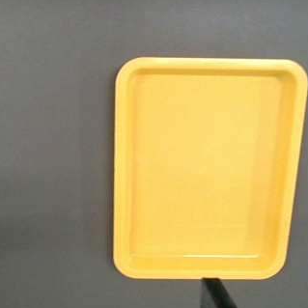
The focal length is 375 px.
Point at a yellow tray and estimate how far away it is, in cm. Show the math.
Location: (208, 168)
Edge pixels: (113, 167), (297, 170)
Apparent span = √((297 − 113)² + (170 − 167)²) = 184 px
Actual span ≈ 26.8 cm
Depth = focal length × actual span / apparent span = 375 × 26.8 / 184 = 54.6 cm
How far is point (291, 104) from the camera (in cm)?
52.6
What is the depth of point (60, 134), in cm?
56.0
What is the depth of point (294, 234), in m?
0.591
